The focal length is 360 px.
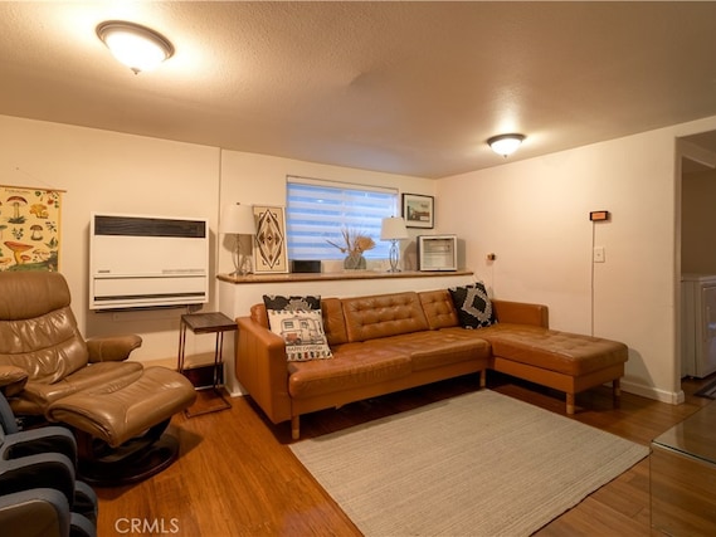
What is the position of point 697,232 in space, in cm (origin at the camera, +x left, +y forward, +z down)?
(-386, 399, -41)

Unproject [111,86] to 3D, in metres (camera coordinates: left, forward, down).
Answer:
(1.50, 2.28, -1.11)

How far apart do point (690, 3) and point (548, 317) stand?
2794mm

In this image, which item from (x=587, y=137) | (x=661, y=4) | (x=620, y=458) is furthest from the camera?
(x=587, y=137)

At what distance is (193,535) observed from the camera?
157 cm

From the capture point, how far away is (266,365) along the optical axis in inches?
92.6

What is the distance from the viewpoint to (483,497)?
69.8 inches

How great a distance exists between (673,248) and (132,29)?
12.5ft

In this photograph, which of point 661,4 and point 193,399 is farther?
point 193,399

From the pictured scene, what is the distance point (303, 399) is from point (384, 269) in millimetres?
2447

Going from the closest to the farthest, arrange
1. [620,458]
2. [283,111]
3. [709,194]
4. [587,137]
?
[620,458] < [283,111] < [587,137] < [709,194]

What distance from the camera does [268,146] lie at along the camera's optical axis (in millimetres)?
3493

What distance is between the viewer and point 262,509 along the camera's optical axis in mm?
1731

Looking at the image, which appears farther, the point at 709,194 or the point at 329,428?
the point at 709,194

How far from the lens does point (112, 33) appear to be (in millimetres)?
1674

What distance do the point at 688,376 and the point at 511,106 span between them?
321cm

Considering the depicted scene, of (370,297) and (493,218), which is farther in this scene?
(493,218)

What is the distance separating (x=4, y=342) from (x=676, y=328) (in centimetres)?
473

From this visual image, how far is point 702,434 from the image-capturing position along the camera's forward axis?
180 cm

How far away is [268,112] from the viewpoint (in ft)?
8.71

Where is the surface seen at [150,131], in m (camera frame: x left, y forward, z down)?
(1.74, 3.13, -1.15)

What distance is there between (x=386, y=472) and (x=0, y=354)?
237cm

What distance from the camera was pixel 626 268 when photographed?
308 centimetres
